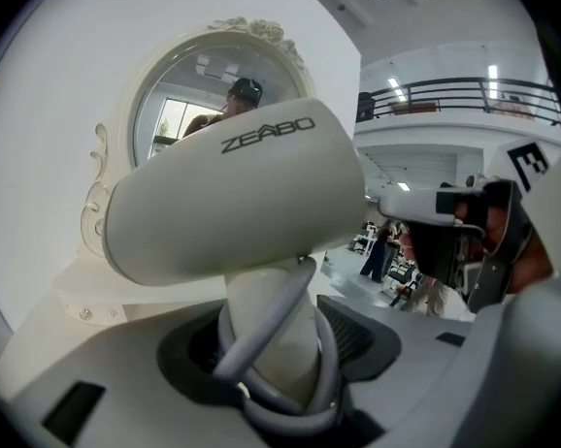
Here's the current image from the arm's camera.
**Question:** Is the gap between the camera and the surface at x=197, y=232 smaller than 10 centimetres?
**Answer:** yes

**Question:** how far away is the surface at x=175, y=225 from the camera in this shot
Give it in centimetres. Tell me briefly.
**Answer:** The camera sees the surface at x=175, y=225 at a depth of 6.8 centimetres.

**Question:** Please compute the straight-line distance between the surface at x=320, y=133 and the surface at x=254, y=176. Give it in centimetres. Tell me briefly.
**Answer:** Measured point to point, the surface at x=320, y=133 and the surface at x=254, y=176 are 3.9 centimetres apart.

